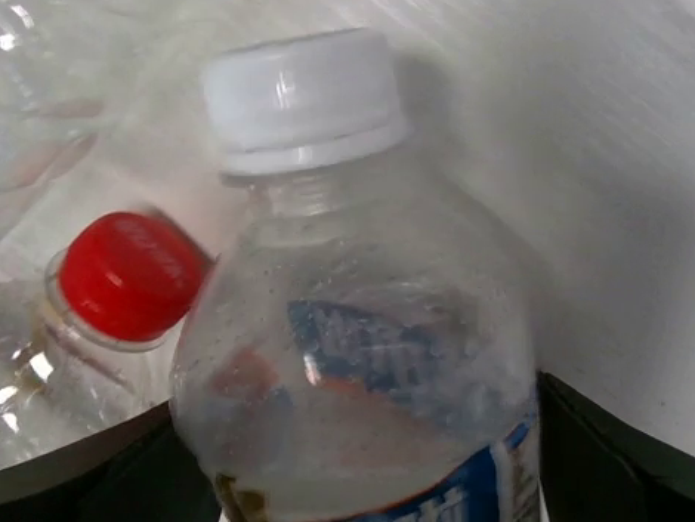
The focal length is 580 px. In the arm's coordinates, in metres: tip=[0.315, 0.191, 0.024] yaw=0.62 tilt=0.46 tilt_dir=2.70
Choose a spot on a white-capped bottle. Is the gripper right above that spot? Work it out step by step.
White-capped bottle: at (357, 379)
Spot straight below the gripper: (387, 385)
Gap right in the image ≈ 0.007 m, after correcting for the viewing angle (in raw pixels, the point is left of the landing spot)
Gap up in the image ≈ 0.031 m
Image right, in the arm's axes = (cos(yaw), sin(yaw)) = (cos(0.62), sin(0.62)) = (0.814, 0.581)
Image up, in the arm's axes = (-sin(yaw), cos(yaw)) = (-0.581, 0.814)
Move = gap right × image right + gap up × image up = 0.007 × (0.814, 0.581) + 0.031 × (-0.581, 0.814) = (-0.012, 0.029) m
New position = tip + move = (0.315, 0.191) + (-0.012, 0.029) = (0.303, 0.220) m
Length of the move = √((-0.012)² + 0.029²) = 0.031 m
Lined up (within 0.02 m)? 0.031 ≥ 0.02, so no
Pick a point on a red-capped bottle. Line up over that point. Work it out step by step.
Red-capped bottle: at (45, 364)
Spot straight below the gripper: (387, 385)
Gap right in the image ≈ -0.086 m
Gap up in the image ≈ 0.006 m
Image right, in the arm's axes = (cos(yaw), sin(yaw)) = (cos(0.62), sin(0.62)) = (0.814, 0.581)
Image up, in the arm's axes = (-sin(yaw), cos(yaw)) = (-0.581, 0.814)
Move = gap right × image right + gap up × image up = -0.086 × (0.814, 0.581) + 0.006 × (-0.581, 0.814) = (-0.073, -0.045) m
New position = tip + move = (0.315, 0.191) + (-0.073, -0.045) = (0.242, 0.146) m
Length of the move = √((-0.073)² + (-0.045)²) = 0.086 m
Lined up already (within 0.02 m)? 0.086 ≥ 0.02, so no
